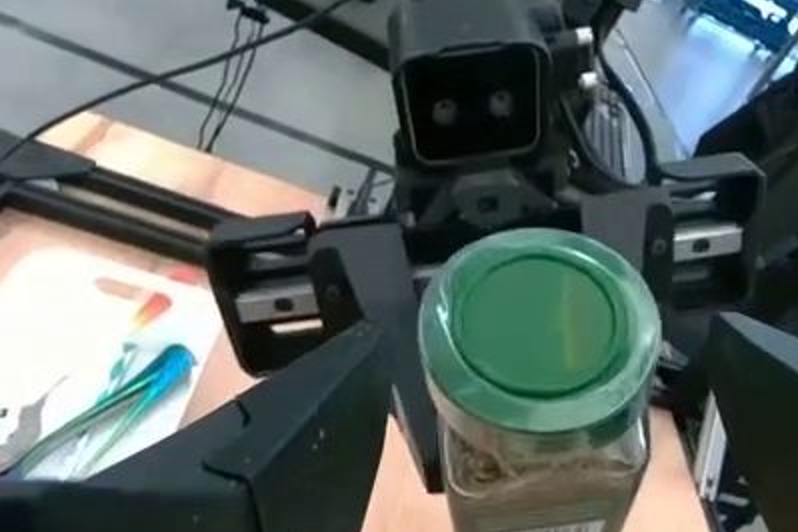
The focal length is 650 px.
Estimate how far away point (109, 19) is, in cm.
255.6
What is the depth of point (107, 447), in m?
0.44
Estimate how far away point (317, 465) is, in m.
0.07
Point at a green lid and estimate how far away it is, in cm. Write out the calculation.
Location: (541, 313)
Opposite edges: (420, 330), (656, 340)
Size in the image = sqrt((656 - 420)**2 + (340 - 330)**2) = 236 px
True size ~ 4.3 cm
Depth = focal length * true size / size in the image = 650 * 4.3 / 236 = 11.8 cm
